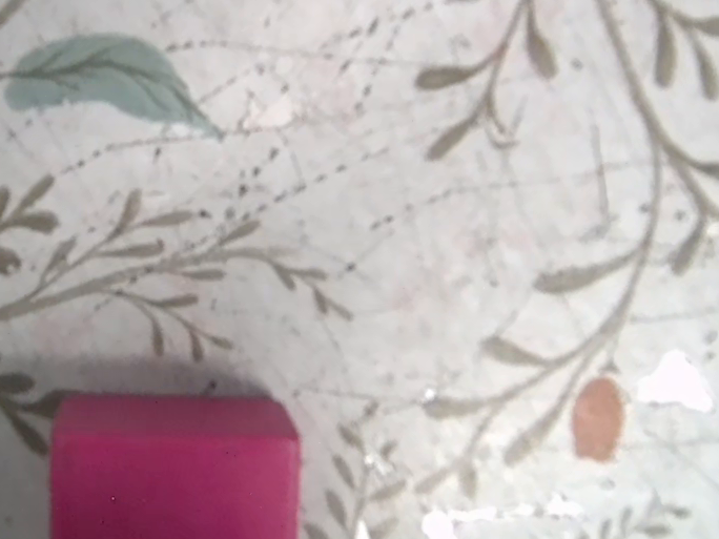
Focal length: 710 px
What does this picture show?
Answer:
It shows a bright pink object with straight edges on a pale surface patterned with leaves and branches.
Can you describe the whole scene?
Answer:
A pale, speckled surface is decorated with brownish-green leafy branches, a blue-green leaf and dotted lines. A smooth, bright pink object is partly visible at the lower left, and an orange-brown oval shape is at the lower right. A few shiny white patches of glare appear on the right and along the bottom.
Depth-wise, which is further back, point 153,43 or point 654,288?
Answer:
point 654,288
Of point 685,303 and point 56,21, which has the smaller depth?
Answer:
point 56,21
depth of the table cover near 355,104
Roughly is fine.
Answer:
~9 centimetres
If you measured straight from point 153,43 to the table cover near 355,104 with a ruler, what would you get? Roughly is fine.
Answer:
~3 centimetres
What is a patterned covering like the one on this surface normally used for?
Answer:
It is normally used to protect and decorate a surface such as a table.
